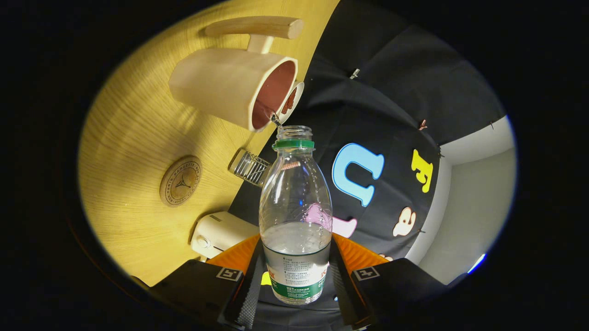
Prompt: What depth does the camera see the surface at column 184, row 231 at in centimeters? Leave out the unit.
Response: 23.7

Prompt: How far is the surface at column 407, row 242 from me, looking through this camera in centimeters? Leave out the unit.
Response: 79.6

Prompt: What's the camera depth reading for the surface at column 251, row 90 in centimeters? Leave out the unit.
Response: 7.1

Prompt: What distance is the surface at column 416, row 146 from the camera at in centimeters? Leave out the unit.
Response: 94.3

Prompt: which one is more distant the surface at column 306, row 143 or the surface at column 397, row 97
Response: surface at column 397, row 97

